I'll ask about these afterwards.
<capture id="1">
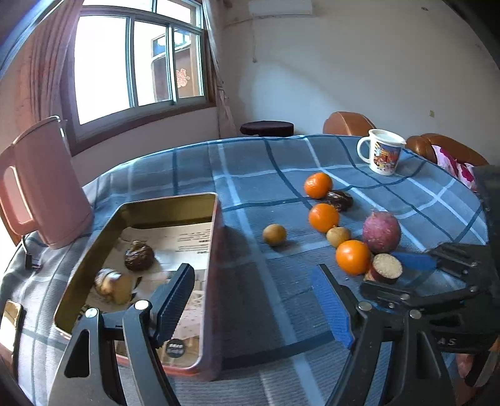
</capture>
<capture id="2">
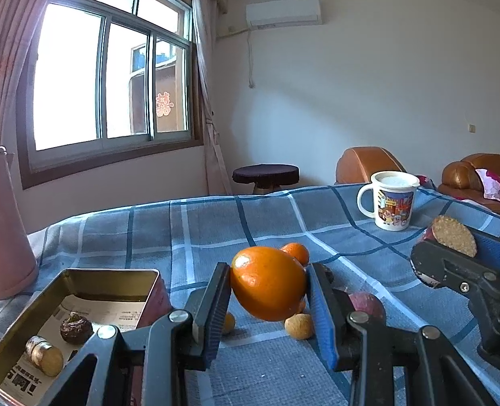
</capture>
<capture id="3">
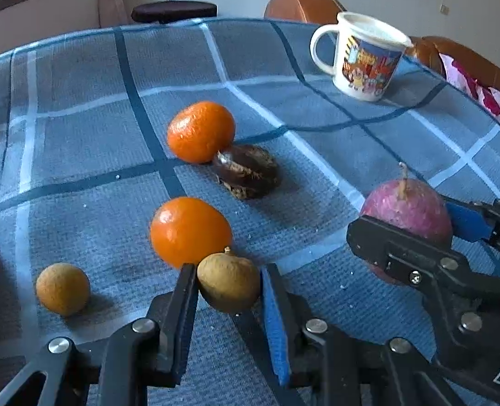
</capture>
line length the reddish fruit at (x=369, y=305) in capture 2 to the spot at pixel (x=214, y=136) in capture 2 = 248 centimetres.
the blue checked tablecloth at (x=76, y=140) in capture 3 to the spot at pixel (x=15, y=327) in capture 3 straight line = 15 centimetres.
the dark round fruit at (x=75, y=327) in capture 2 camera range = 18 centimetres.
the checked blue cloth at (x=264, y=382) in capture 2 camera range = 16 centimetres.
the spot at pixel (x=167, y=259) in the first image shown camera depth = 20 centimetres.
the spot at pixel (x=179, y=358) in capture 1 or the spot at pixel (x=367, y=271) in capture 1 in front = The spot at pixel (x=179, y=358) in capture 1.
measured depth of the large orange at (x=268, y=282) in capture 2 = 10 centimetres.
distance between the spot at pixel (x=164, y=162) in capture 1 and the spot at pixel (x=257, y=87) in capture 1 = 238 centimetres.
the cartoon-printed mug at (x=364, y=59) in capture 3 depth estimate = 28 centimetres.
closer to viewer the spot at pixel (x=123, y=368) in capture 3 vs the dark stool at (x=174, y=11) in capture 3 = The spot at pixel (x=123, y=368) in capture 3.
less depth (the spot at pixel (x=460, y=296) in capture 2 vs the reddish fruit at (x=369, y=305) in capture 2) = The reddish fruit at (x=369, y=305) in capture 2.
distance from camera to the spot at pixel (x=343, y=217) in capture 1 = 26 centimetres.
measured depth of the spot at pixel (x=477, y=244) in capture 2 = 10 centimetres.
